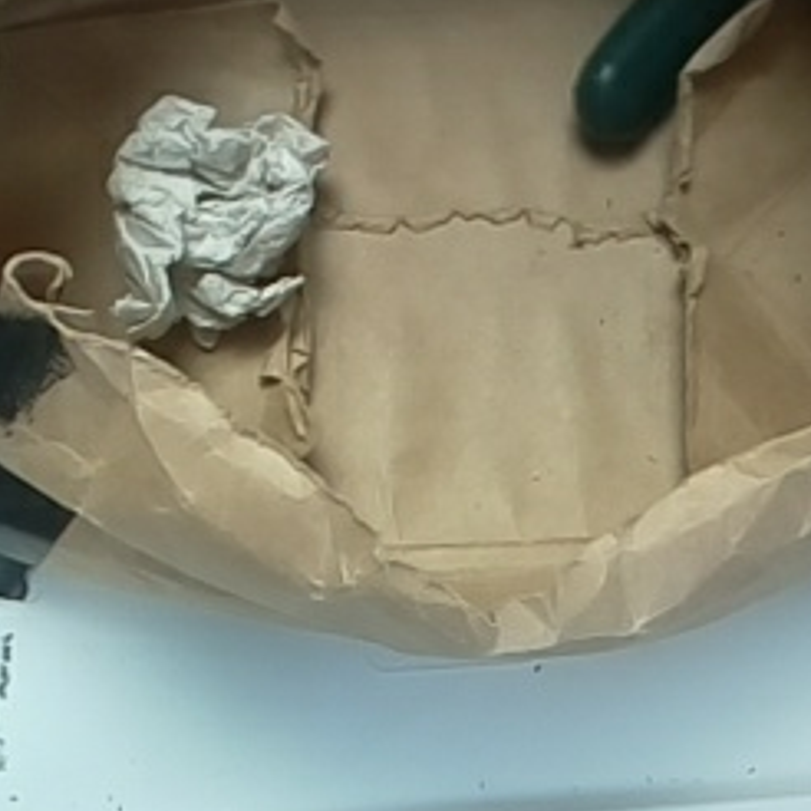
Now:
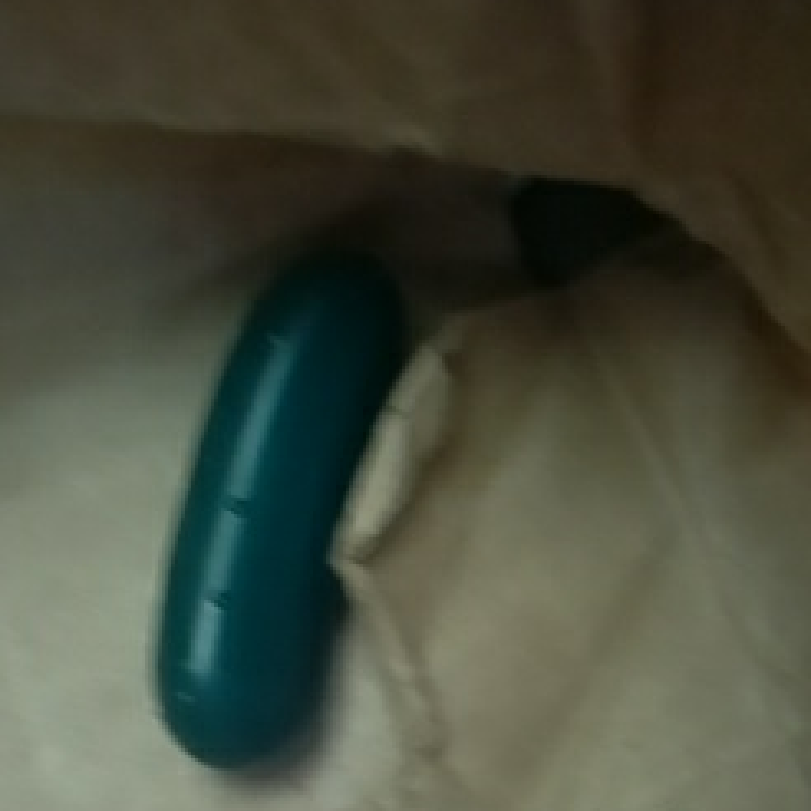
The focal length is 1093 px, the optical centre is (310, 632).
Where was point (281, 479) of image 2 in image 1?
[655, 35]
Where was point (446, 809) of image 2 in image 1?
[679, 229]
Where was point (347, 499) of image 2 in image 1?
[681, 59]
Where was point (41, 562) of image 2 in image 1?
[512, 52]
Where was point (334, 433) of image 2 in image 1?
[687, 22]
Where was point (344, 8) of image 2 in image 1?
out of view
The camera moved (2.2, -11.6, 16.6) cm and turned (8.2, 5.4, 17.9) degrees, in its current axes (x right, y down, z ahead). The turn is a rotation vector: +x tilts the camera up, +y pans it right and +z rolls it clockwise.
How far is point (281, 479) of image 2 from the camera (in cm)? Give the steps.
Same point in image 1: (655, 35)
Lens distortion: too large to triangulate
Depth by eye ≈ 15.1 cm
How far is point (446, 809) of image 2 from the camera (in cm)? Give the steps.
Same point in image 1: (679, 229)
Lens distortion: small
With the camera's turn undone = (679, 229) rotated by (-8.2, -5.4, -17.9) degrees = (447, 332)
Disparity in y = 332 − 809 = -477 px
Pixels from centre = 332 − 632 = -300 px
Depth = (focal length × move down − pixels from centre × move ahead) ÷ disparity = (1093 × (-11.6) − (-300) × 16.6) ÷ (-477) = (-12678.8 − (-4980)) ÷ (-477) = -7698.8 ÷ (-477) = 16.1 cm
